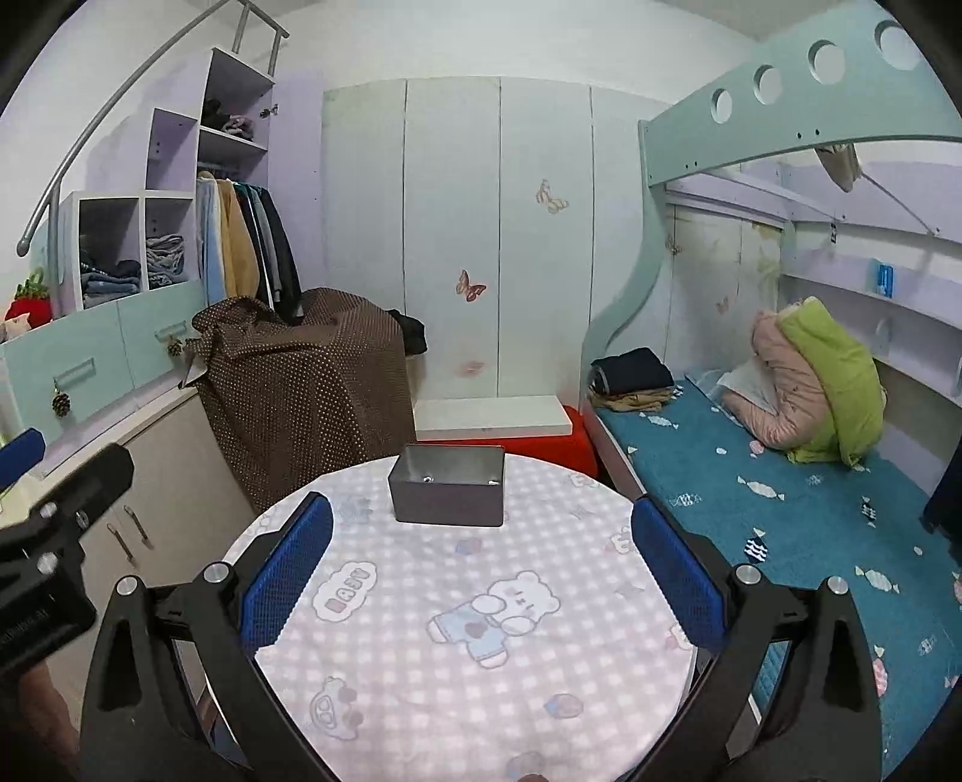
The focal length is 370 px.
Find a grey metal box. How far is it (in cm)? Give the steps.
Position in the image: (439, 484)
Endpoints: (389, 483), (502, 486)
Apparent size = √((502 - 389)² + (486 - 483)²) = 113 px
Actual size ≈ 13.9 cm
Depth = focal length × actual size / apparent size = 370 × 13.9 / 113 = 45.5 cm
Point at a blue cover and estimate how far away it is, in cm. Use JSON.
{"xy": [689, 473], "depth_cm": 96.1}
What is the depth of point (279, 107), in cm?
106.5
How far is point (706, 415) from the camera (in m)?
1.289
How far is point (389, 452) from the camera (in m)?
1.092
